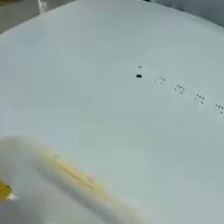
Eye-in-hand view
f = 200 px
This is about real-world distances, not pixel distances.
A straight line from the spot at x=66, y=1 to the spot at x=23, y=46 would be 146.0 inches long.
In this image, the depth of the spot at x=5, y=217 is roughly 7.5 inches.
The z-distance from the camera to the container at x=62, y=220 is 7.8 inches.
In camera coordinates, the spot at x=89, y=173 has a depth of 9.5 inches.
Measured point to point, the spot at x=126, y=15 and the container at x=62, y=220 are 26.3 inches apart.
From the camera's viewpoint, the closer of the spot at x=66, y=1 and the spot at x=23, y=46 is the spot at x=23, y=46.
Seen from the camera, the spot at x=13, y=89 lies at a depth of 14.0 inches.
